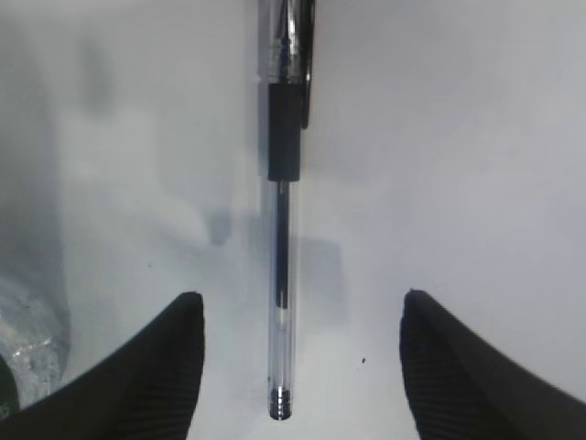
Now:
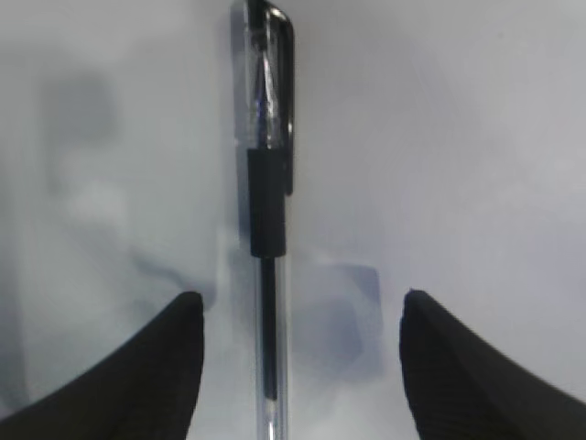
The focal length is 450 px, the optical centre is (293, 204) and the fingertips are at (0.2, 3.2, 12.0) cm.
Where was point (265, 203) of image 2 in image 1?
[283, 136]
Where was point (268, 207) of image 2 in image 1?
[286, 140]
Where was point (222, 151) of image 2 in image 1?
[244, 87]
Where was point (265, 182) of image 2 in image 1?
[284, 115]
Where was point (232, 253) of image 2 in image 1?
[250, 175]
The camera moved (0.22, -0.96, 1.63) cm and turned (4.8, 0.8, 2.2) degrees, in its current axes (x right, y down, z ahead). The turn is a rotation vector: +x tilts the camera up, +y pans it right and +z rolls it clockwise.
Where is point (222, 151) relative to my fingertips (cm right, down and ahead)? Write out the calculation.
Same point in image 1: (244, 87)
Lens distortion: small
Without the rotation = (244, 87) rotated by (-4.8, -0.8, -2.2) degrees = (235, 128)
Shift in y = 128 − 151 = -23 px
Pixels from centre = 128 − 204 = -76 px
Depth = (focal length × move down − pixels from centre × move ahead) / shift = (450 × (-0.96) − (-76) × 1.63) / (-23) = (-432 − (-123.88)) / (-23) = -308.12 / (-23) = 13.4 cm
Right of the camera = (x − centre x) × depth / focal length = (222 − 293) × 13.4 / 450 = -2.1 cm
Down from the camera = (y − centre y) × depth / focal length = (151 − 204) × 13.4 / 450 = -1.6 cm
Offset = (right, down, depth) − fingertips = (-2.1, -1.6, 13.4) − (0.2, 3.2, 12.0) = (-2.3, -4.8, 1.4) cm
Between the fingers? no
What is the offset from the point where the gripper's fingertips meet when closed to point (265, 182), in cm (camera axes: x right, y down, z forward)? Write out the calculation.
Same point in image 1: (284, 115)
Lens distortion: small
Without the rotation = (284, 115) rotated by (-4.8, -0.8, -2.2) degrees = (275, 154)
Shift in y = 154 − 182 = -28 px
Pixels from centre = 154 − 204 = -50 px
Depth = (focal length × move down − pixels from centre × move ahead) / shift = (450 × (-0.96) − (-50) × 1.63) / (-28) = (-432 − (-81.5)) / (-28) = -350.5 / (-28) = 12.5 cm
Right of the camera = (x − centre x) × depth / focal length = (265 − 293) × 12.5 / 450 = -0.8 cm
Down from the camera = (y − centre y) × depth / focal length = (182 − 204) × 12.5 / 450 = -0.6 cm
Offset = (right, down, depth) − fingertips = (-0.8, -0.6, 12.5) − (0.2, 3.2, 12.0) = (-1.0, -3.8, 0.5) cm
Between the fingers? no
